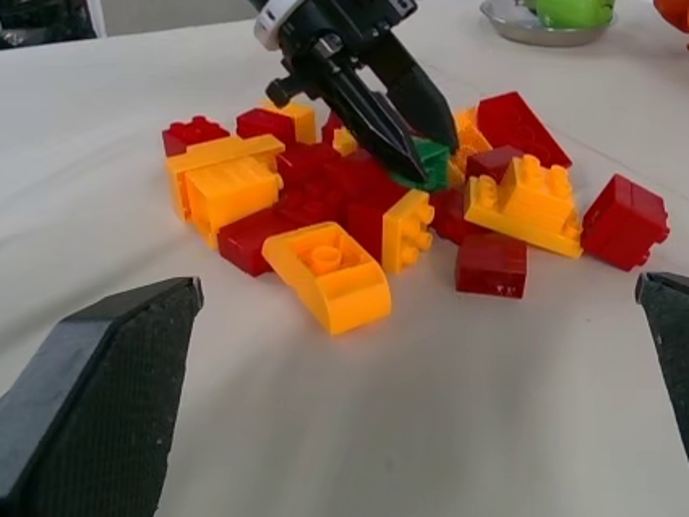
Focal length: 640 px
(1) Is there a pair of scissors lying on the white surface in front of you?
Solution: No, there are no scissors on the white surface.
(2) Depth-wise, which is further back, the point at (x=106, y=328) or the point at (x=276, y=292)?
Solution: the point at (x=276, y=292)
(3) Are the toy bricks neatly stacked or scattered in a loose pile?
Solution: They are scattered in a loose pile.
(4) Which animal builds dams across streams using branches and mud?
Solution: The beaver
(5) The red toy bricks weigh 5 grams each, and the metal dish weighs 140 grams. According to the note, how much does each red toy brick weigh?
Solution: 5 grams
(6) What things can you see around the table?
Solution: Toy bricks, a robot gripper, a metal dish, a green object
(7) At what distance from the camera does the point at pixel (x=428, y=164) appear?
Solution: 320mm
